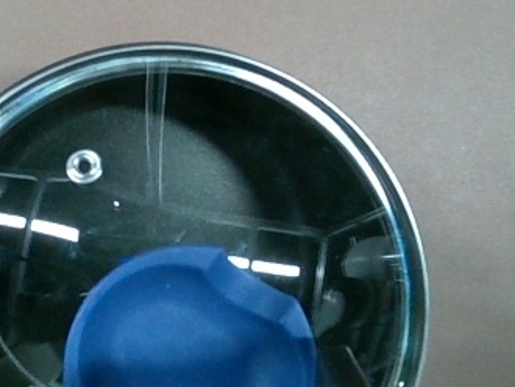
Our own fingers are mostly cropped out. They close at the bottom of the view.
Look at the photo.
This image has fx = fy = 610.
From the wrist cam's point of view, where is the lid seen at (x=125, y=152) relative to the gripper's aim, horizontally and vertically in millimeters? Answer in JSON. Positive means right and up.
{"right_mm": -12, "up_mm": 52}

if the hand moves 48 mm straight ahead, does it still fall short of the lid seen at (x=125, y=152)
Answer in JSON.
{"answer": true}

